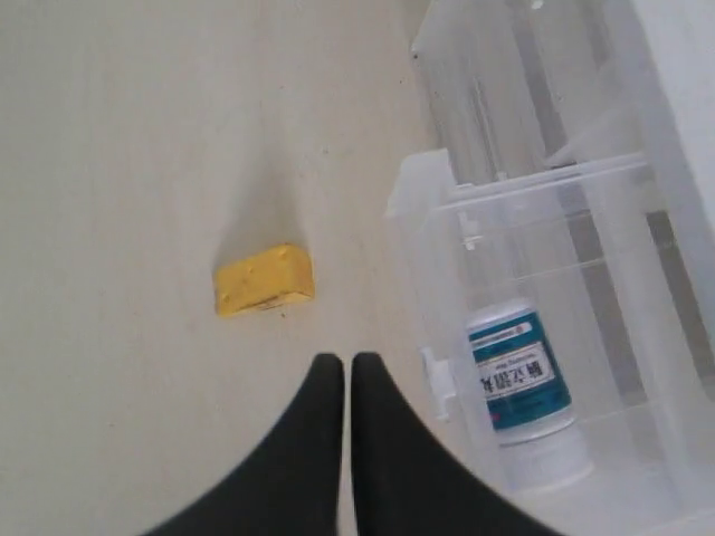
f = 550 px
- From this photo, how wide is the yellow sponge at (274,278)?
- The width of the yellow sponge at (274,278) is 38 millimeters.
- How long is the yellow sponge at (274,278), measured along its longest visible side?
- The actual length of the yellow sponge at (274,278) is close to 70 millimeters.
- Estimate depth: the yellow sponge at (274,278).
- Looking through the camera, the yellow sponge at (274,278) is about 372 millimeters away.
